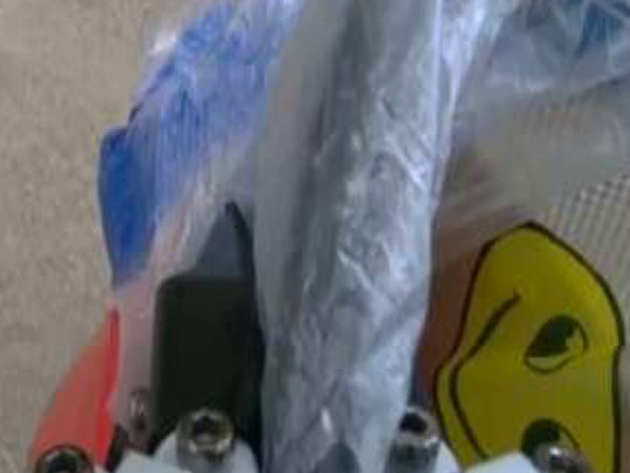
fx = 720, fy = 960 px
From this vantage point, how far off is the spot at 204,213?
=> 139 mm.
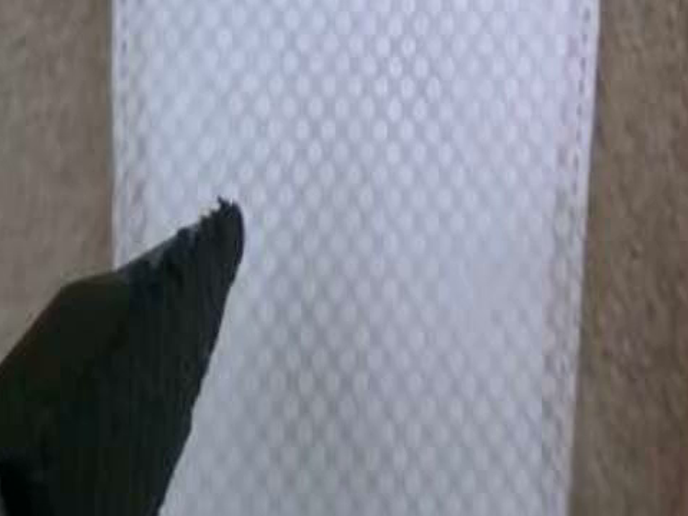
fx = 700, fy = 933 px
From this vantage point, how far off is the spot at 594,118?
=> 164 mm.
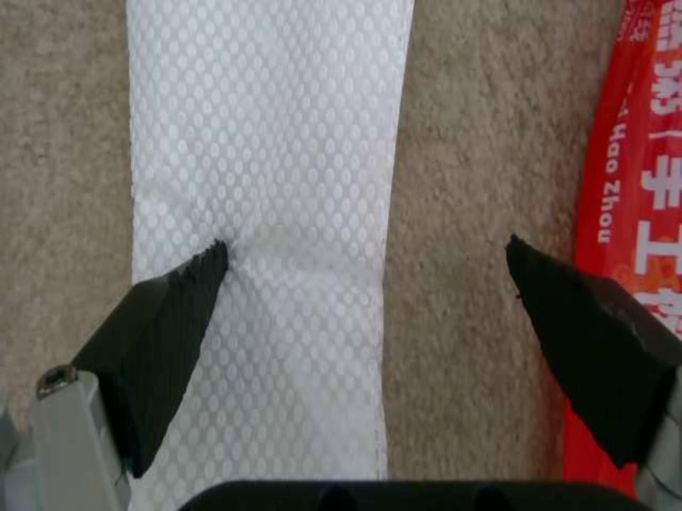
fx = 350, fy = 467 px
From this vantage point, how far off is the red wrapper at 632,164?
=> 115 mm.
